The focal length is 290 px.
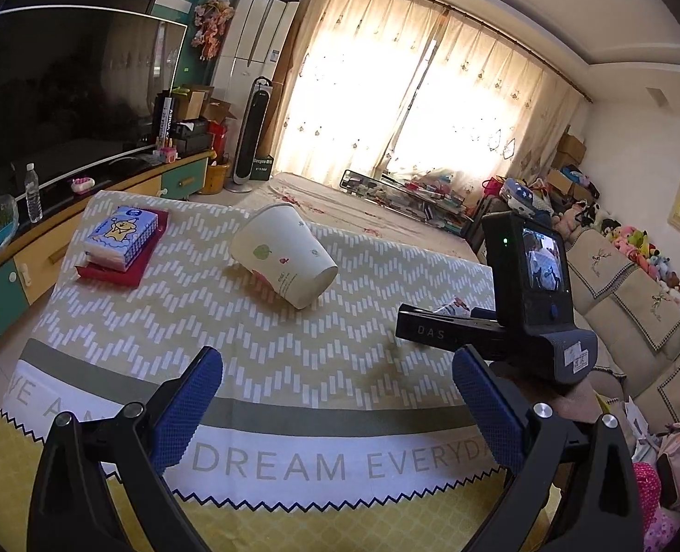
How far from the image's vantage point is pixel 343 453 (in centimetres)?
16.4

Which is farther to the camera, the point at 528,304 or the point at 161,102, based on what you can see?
the point at 161,102

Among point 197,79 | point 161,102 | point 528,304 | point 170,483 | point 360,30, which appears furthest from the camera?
point 360,30

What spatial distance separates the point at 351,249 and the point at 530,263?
0.227 m

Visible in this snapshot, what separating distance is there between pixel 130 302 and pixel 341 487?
0.219m

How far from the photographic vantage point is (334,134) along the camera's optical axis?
8.308 feet

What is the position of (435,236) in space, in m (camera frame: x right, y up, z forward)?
(0.790, 0.321, 2.248)

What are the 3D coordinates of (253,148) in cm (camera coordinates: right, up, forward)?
(-72.4, 106.8, 213.9)

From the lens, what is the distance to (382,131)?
2.473 meters

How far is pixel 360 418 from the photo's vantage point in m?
0.190

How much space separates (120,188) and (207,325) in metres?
1.351

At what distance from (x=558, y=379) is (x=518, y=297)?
0.199ft

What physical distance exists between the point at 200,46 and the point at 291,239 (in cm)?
233.4

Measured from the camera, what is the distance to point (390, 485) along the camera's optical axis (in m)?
0.151

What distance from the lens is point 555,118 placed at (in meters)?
1.985

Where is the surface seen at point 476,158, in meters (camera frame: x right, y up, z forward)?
(1.380, 1.181, 2.462)

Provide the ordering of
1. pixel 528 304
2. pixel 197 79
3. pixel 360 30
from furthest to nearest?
pixel 360 30, pixel 197 79, pixel 528 304

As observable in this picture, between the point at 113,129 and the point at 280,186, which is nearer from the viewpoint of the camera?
the point at 113,129

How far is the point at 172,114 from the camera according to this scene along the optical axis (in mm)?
1407

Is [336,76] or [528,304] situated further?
[336,76]

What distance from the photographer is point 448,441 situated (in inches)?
7.50

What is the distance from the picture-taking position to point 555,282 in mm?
162

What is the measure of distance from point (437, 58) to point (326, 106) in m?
1.202
